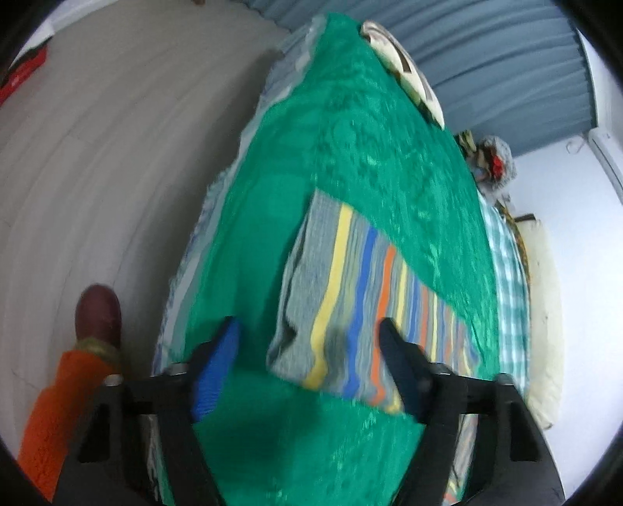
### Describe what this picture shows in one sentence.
A gripper with open jaws is held over a striped cloth lying on a shiny green cover, with a pale floor and part of a person's orange clothing at the left.

### Compute the depth of point [363, 371] in camera coordinates.
11.0 cm.

### Say which is more distant from the camera: point [380, 137] or point [349, 287].
Point [380, 137].

### What depth would a depth sensor at the camera report for the point at pixel [351, 310]?
11.7 cm.

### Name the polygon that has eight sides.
An octagon

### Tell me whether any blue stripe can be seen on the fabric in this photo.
Yes, there is one.

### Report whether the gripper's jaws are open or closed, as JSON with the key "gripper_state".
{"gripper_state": "open"}

